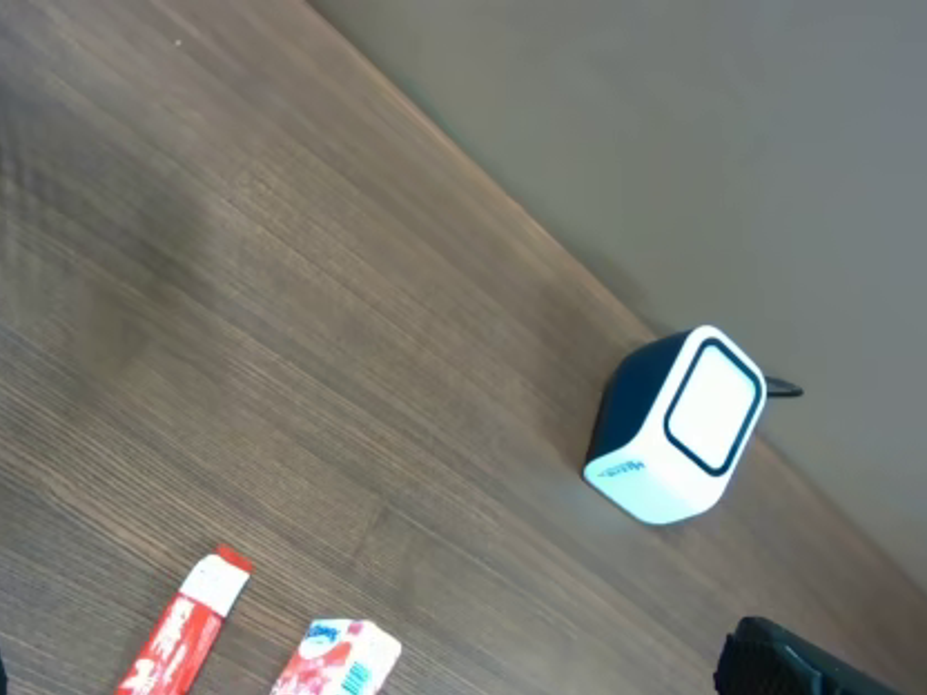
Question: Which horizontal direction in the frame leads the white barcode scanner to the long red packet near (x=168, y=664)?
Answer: left

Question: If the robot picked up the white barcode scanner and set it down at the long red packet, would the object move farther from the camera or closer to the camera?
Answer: closer

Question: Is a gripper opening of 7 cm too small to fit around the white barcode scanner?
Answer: Yes

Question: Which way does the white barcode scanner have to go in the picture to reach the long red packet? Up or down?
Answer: down

